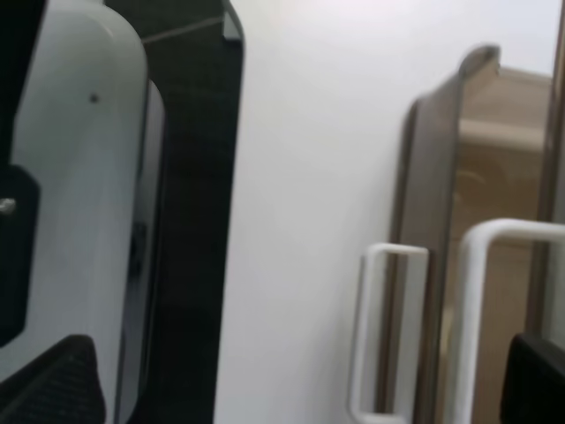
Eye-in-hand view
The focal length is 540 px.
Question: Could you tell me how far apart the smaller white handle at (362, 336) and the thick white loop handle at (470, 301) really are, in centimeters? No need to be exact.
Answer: approximately 12 cm

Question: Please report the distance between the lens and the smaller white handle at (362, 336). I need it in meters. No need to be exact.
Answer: approximately 0.29 m

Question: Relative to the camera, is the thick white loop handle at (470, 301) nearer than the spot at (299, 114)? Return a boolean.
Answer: true

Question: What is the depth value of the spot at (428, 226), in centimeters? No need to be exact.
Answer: approximately 30 cm

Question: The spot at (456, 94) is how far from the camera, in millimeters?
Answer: approximately 296 mm

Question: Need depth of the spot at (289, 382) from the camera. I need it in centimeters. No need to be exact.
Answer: approximately 35 cm

